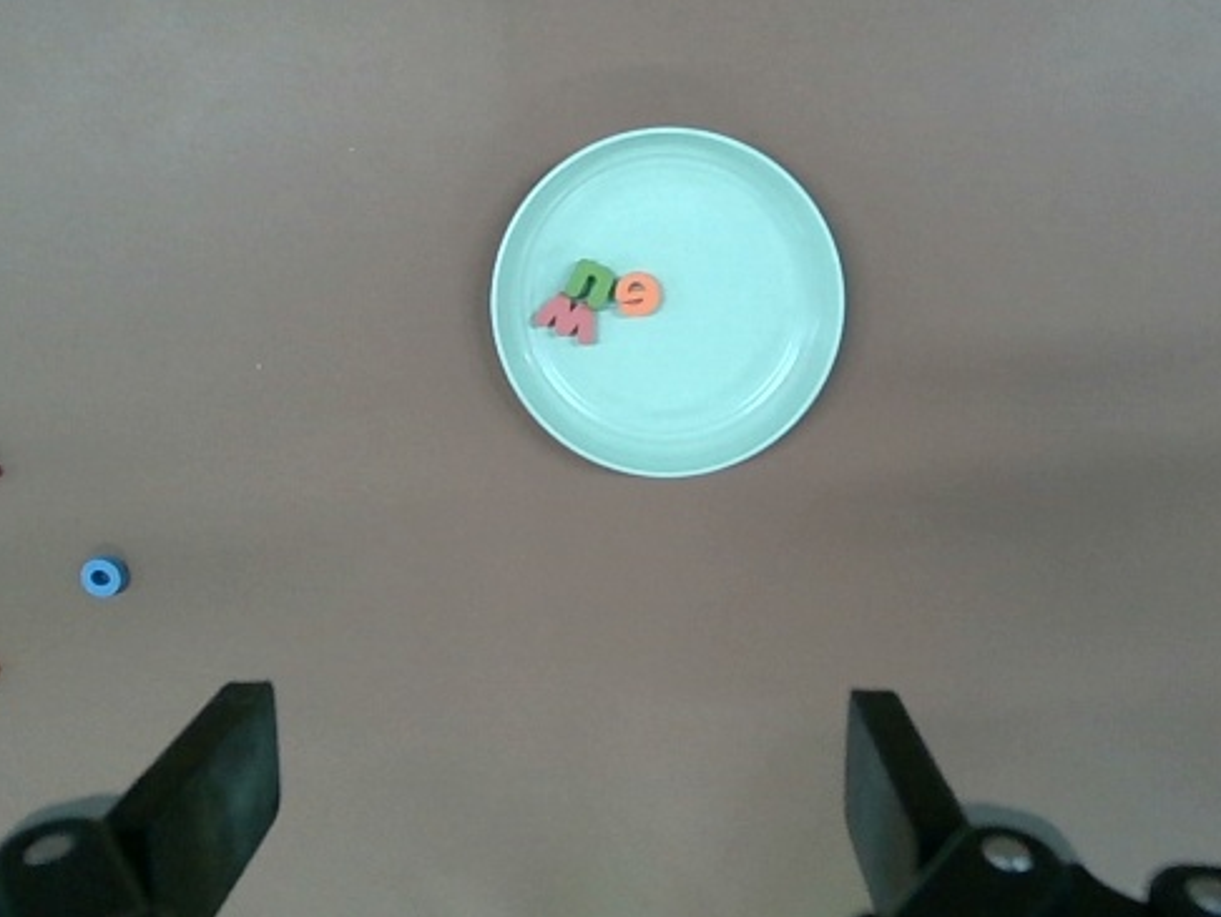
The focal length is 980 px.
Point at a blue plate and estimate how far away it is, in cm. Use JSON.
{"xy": [687, 390], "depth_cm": 57.9}
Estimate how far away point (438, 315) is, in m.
0.575
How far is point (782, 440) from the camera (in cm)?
58.9
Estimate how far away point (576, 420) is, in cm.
57.2
